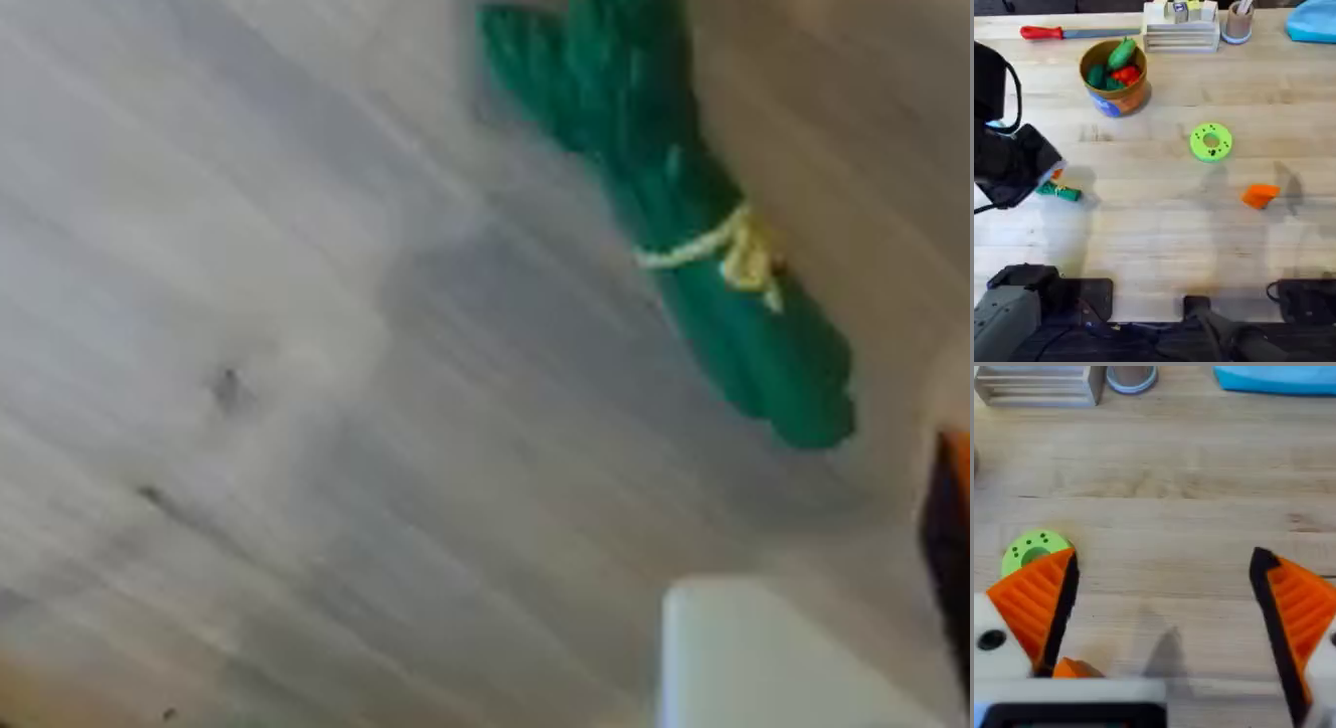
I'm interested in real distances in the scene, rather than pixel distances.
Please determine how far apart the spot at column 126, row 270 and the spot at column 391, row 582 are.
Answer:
About 8.3 centimetres.
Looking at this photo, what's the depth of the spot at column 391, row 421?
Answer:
Close to 28.4 centimetres.
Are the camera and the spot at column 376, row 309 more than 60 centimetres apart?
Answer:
No.
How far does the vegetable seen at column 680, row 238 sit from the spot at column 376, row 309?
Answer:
That's roughly 6.1 centimetres.
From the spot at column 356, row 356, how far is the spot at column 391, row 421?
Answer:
The distance is about 1.6 centimetres.
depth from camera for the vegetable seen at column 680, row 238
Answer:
Depth: 25.6 centimetres.
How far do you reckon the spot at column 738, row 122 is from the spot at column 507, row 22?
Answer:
roughly 5.2 centimetres
